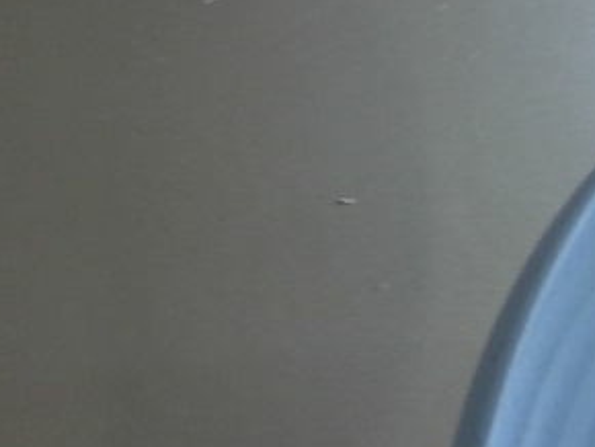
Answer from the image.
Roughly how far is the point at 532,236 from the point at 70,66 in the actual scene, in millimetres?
188 millimetres.
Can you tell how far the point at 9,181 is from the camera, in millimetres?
271 millimetres.
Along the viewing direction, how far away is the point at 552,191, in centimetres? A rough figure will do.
38 centimetres.
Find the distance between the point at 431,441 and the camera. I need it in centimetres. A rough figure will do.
34 centimetres.
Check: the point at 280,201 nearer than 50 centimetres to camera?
Yes.
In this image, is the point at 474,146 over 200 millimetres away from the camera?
Yes.
